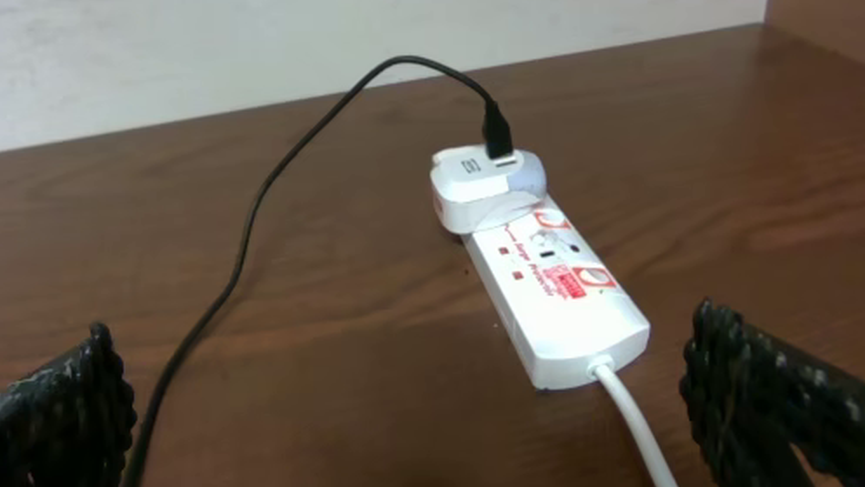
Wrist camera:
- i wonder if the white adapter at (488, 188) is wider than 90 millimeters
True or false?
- False.
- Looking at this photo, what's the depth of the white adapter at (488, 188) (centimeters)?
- About 34 centimeters.
